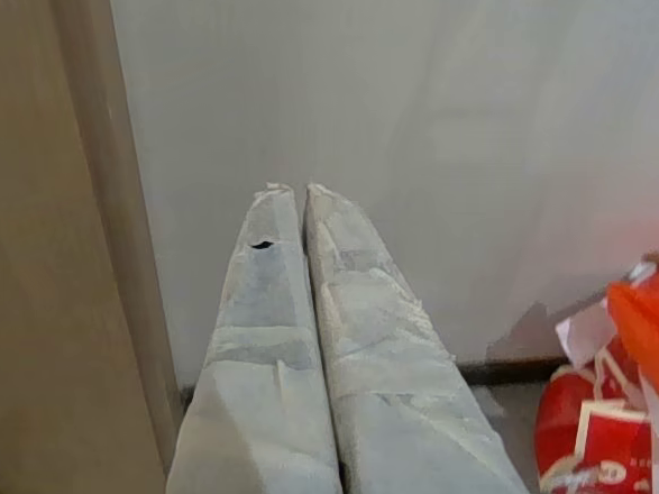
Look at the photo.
Of the pair the point at [632, 97] and the point at [75, 329], the one farther out is the point at [632, 97].
Taking depth into account, the point at [130, 392] and the point at [429, 81] are 358 millimetres apart.
From the lens, the point at [429, 81] is about 610 millimetres away.
The scene depth at the point at [51, 393] is 586 millimetres.
The picture puts the point at [644, 334] at a depth of 730 millimetres.
The distance between the lens and the point at [118, 255] is 477 millimetres.
The depth of the point at [130, 392] is 601 millimetres.
